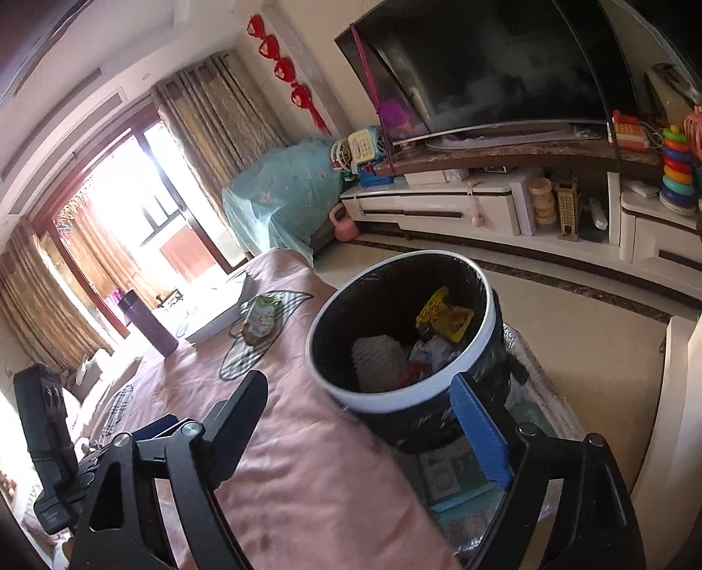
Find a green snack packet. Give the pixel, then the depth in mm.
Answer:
(259, 318), 412 mm

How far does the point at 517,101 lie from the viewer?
64.2cm

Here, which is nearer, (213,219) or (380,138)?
(380,138)

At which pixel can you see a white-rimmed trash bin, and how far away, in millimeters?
[395,401], 198 millimeters

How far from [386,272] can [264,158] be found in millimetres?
2235

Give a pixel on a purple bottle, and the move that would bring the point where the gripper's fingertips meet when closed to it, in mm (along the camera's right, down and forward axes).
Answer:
[147, 322], offset (-523, 18, 396)

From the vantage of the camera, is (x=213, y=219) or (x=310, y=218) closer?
(x=310, y=218)

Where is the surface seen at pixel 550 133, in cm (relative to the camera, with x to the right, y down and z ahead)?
(65.9, -56.9, 60.5)

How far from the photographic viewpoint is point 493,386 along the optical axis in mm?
223

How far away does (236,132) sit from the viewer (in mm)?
2028

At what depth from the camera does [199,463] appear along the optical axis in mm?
61

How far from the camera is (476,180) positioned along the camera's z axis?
3.020ft

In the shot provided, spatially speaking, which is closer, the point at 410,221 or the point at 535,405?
the point at 535,405

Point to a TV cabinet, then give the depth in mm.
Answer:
[461, 206], 993 mm

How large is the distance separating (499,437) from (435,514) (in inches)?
14.09

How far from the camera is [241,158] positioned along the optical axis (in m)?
2.144

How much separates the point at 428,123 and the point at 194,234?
3.289 m

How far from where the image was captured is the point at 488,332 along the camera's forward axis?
0.661 ft

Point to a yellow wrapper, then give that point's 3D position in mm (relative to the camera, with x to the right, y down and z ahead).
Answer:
(445, 314), at (107, 16, 312)

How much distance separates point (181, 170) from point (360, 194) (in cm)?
189.3

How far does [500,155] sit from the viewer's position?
71.3 centimetres

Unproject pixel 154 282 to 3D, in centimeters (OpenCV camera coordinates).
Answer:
(-290.4, -26.7, 307.6)
